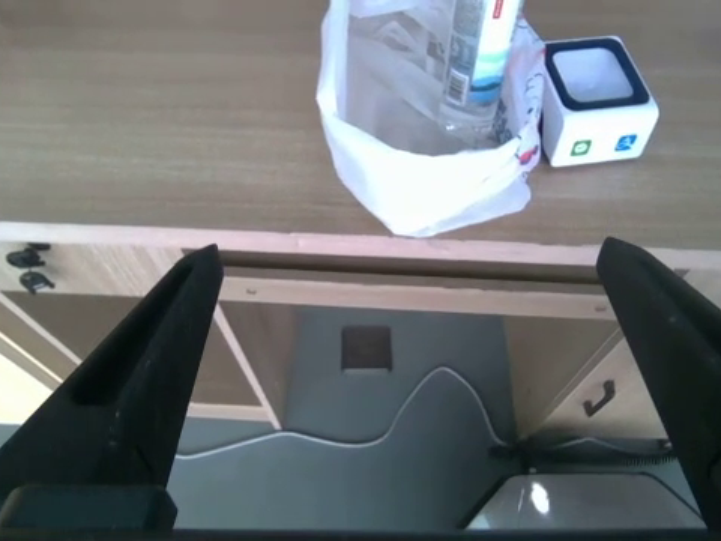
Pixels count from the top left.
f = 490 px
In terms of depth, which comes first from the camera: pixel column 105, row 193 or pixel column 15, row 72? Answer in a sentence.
Of the two, pixel column 105, row 193 and pixel column 15, row 72, the one nearest the camera is pixel column 105, row 193.

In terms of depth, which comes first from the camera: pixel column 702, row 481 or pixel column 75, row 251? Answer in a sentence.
Of the two, pixel column 702, row 481 and pixel column 75, row 251, the one nearest the camera is pixel column 702, row 481.

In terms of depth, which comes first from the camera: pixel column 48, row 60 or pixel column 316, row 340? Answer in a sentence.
Of the two, pixel column 48, row 60 and pixel column 316, row 340, the one nearest the camera is pixel column 48, row 60.

